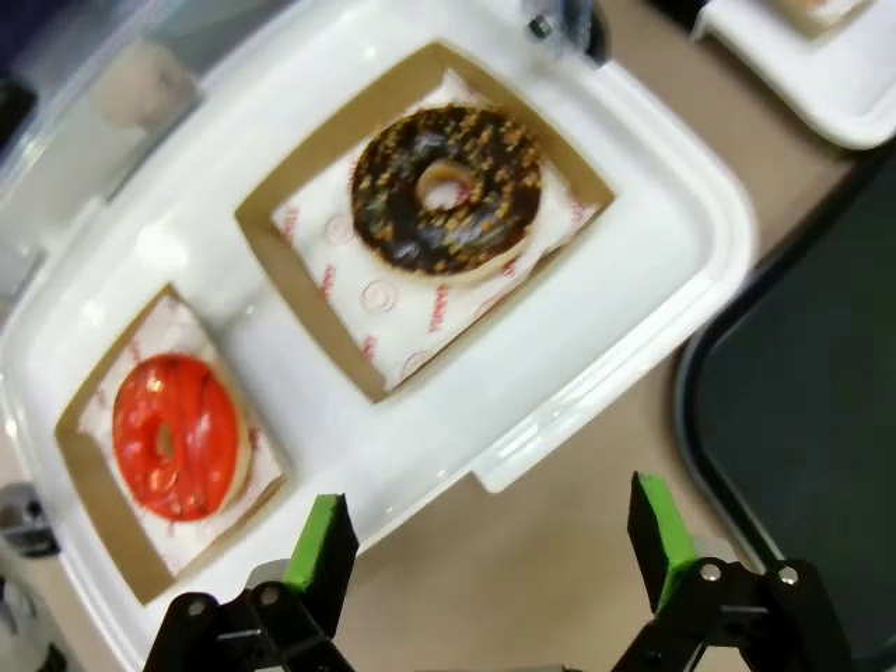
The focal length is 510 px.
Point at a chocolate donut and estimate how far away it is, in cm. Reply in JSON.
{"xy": [478, 147], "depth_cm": 22.2}
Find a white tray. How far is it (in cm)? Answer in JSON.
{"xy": [658, 265], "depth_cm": 22.7}
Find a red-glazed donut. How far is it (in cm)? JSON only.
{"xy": [182, 451], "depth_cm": 22.9}
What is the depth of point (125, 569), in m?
0.242
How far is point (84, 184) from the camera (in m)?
0.264
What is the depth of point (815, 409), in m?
0.210
